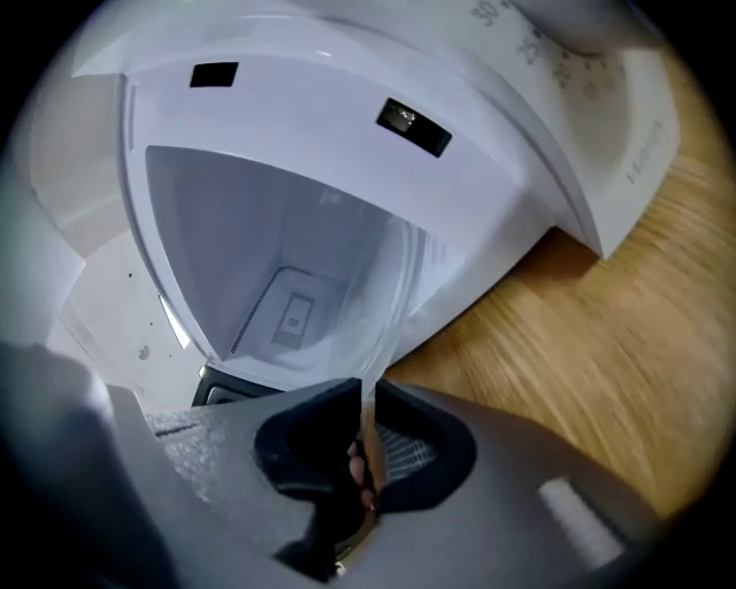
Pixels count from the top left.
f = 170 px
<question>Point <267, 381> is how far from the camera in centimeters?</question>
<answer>~23.4 centimetres.</answer>
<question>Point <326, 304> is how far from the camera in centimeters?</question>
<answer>~39.9 centimetres.</answer>
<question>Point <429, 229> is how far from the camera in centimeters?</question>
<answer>~7.0 centimetres.</answer>
